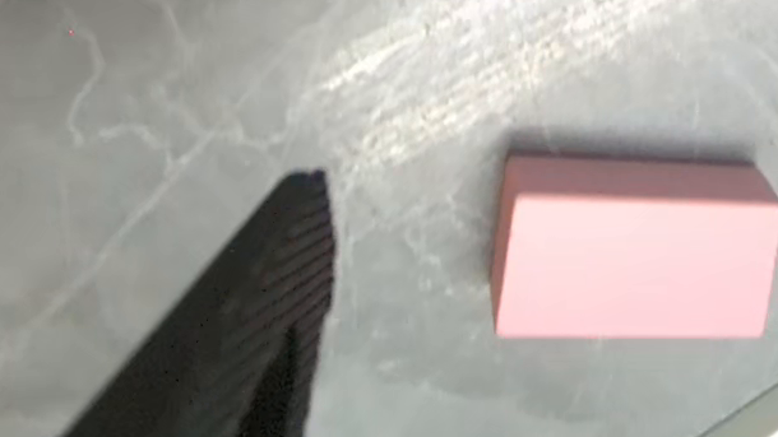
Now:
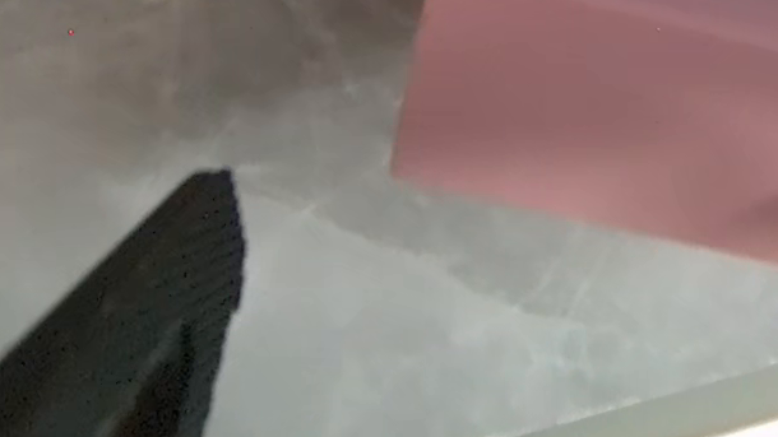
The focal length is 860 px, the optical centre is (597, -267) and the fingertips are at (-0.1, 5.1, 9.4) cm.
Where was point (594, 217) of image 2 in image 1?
[608, 335]
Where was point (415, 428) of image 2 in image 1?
out of view
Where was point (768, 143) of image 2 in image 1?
[701, 263]
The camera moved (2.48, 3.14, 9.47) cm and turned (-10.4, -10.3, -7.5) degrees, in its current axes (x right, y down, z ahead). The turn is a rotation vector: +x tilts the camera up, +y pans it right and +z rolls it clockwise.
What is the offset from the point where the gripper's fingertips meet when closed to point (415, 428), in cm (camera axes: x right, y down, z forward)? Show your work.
Match in image 1: out of view, so can't triangulate
Depth by eye ≈ 13.5 cm
Right of the camera ≈ -2.9 cm
Down from the camera ≈ 10.2 cm
From the fingertips = (right, down, depth) - fingertips = (-2.9, 10.2, 13.5) - (-0.1, 5.1, 9.4) = (-2.8, 5.1, 4.1) cm
If I closed now, would that point be between the fingertips? no
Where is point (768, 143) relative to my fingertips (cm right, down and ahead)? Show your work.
Match in image 1: (701, 263)
Lens distortion: small, but non-square pixels can throw off triangulation
Depth by eye ≈ 10.2 cm
Right of the camera ≈ 2.0 cm
Down from the camera ≈ 4.6 cm
From the fingertips = (right, down, depth) - fingertips = (2.0, 4.6, 10.2) - (-0.1, 5.1, 9.4) = (2.1, -0.5, 0.8) cm
If I closed now, would that point be between the fingertips? maybe
